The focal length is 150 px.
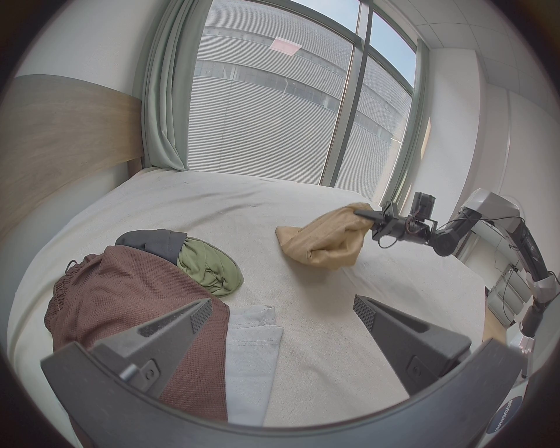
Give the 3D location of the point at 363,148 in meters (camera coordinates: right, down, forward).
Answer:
(0.907, -0.829, 1.400)

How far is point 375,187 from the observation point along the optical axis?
175.2 centimetres

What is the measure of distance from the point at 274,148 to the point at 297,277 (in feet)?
3.831

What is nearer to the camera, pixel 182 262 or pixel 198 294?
pixel 198 294

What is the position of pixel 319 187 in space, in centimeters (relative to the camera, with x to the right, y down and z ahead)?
(34.7, -33.2, 129.6)

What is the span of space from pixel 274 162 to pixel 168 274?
1230 mm

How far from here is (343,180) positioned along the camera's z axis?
5.020 feet

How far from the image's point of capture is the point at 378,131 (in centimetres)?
134.7

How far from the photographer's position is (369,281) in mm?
342

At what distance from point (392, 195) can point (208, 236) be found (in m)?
2.128

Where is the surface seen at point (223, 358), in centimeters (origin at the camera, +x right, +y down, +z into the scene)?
(-6.8, 16.1, 13.7)

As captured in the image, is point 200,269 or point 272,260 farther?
point 272,260

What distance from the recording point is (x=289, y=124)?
3.744ft

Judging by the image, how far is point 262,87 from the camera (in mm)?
918

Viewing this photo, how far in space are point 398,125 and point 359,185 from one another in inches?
38.76

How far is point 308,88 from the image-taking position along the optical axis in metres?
1.021

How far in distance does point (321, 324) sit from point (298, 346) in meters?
0.060

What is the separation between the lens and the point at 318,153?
1.372 metres

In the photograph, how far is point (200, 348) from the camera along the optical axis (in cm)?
12.9

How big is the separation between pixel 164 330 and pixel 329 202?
0.936 meters

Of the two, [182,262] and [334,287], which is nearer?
[182,262]

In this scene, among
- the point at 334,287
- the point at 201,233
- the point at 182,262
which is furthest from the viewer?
the point at 201,233

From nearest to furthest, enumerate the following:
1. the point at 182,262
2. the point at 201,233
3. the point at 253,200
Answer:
the point at 182,262 → the point at 201,233 → the point at 253,200
